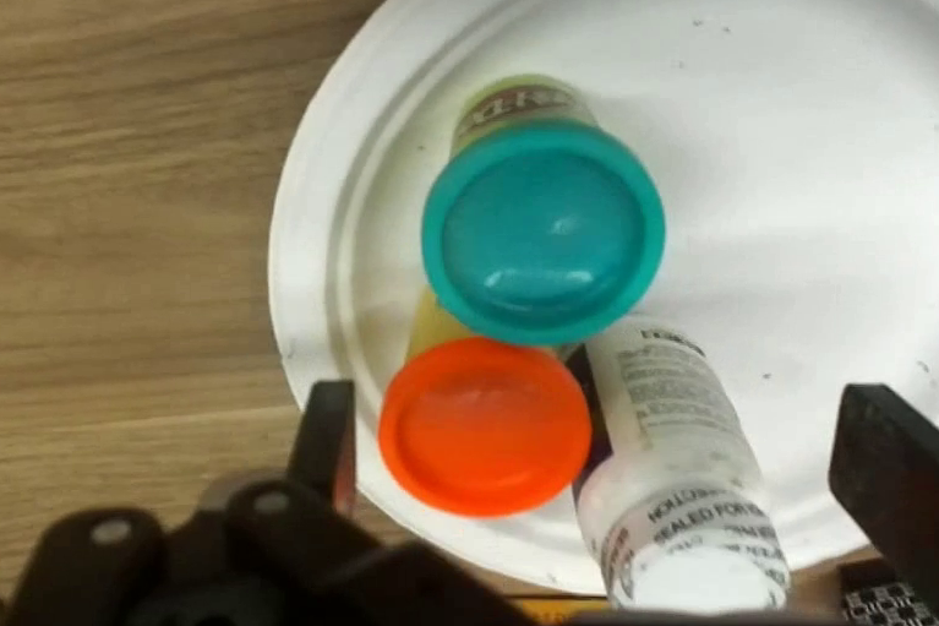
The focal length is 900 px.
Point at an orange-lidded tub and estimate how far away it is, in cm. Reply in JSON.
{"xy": [487, 425], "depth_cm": 21.4}
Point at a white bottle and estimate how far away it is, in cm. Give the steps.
Position in the image: (675, 413)
Opposite edges: (576, 503), (752, 449)
Size in pixels = sqrt((752 - 576)**2 + (503 - 449)**2) = 184 px
Real size ~ 4.3 cm
Depth = focal length * real size / size in pixels = 900 * 4.3 / 184 = 21.0 cm
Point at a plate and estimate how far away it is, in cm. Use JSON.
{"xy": [890, 90], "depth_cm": 22.1}
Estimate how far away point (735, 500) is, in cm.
20.0
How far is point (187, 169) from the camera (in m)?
0.239
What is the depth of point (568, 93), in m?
0.214
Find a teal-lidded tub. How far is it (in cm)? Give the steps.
Position in the image: (542, 230)
Opposite edges: (458, 319), (614, 137)
Size in pixels = sqrt((614 - 458)**2 + (319 - 137)**2) = 240 px
Real size ~ 5.1 cm
Depth = focal length * real size / size in pixels = 900 * 5.1 / 240 = 19.1 cm
